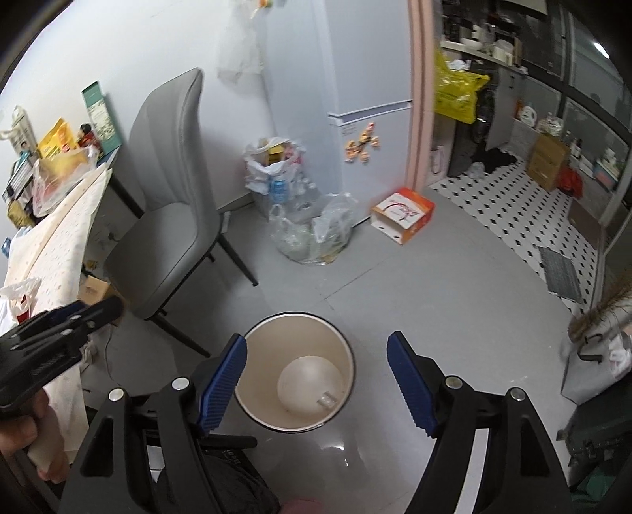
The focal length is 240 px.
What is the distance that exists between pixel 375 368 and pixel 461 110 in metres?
1.233

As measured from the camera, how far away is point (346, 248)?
1.131 m

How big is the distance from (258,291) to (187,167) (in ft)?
2.116

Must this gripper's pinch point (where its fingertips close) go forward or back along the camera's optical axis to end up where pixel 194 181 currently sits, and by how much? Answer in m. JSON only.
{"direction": "forward", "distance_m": 0.419}

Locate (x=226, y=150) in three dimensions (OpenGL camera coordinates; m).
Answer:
(-0.465, 0.628, -1.097)

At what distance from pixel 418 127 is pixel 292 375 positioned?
1137mm

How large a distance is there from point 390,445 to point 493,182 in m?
1.790

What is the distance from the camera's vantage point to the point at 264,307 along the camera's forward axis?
100.1 cm

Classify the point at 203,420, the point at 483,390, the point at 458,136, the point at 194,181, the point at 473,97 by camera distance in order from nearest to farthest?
the point at 203,420 < the point at 194,181 < the point at 483,390 < the point at 473,97 < the point at 458,136

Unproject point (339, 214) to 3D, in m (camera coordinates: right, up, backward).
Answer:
(0.090, 0.216, -0.915)

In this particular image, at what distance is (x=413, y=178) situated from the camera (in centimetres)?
115.0

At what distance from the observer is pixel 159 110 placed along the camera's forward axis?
1.861 ft

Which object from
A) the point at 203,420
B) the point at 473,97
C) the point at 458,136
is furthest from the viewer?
the point at 458,136

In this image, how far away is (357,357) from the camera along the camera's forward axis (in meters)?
0.835

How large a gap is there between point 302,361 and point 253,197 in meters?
0.982

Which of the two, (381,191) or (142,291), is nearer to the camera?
(142,291)

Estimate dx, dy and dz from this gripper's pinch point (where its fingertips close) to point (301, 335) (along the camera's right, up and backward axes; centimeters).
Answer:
(-3.6, -11.3, -42.5)

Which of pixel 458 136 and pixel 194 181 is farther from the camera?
pixel 458 136

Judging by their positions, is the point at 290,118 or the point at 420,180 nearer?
the point at 290,118

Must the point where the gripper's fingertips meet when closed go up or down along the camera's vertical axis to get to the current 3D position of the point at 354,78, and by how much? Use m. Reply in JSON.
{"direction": "up", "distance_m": 0.694}

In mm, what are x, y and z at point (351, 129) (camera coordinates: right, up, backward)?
(130, 521, -782)

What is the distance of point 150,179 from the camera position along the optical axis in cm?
72.8

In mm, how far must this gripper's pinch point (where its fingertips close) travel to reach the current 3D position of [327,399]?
549

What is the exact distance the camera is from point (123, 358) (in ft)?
2.980

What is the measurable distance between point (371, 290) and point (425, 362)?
0.922 metres

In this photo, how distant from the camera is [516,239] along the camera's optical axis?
1.040 m

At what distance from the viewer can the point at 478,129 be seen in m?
1.175
